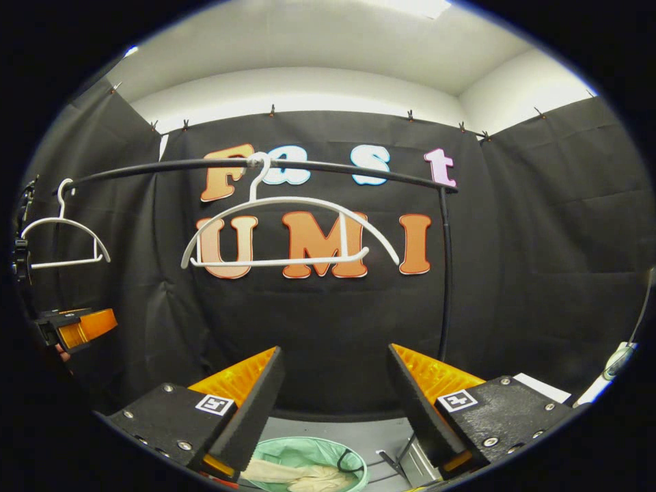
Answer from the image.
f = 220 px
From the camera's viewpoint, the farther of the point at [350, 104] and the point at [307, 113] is the point at [350, 104].
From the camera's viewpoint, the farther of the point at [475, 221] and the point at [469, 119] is the point at [469, 119].
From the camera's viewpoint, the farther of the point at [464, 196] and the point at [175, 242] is the point at [464, 196].
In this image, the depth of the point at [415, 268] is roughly 964 mm.
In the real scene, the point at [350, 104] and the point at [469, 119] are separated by 1354 mm, point to point.
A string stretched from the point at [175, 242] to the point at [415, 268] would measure 1202 mm.
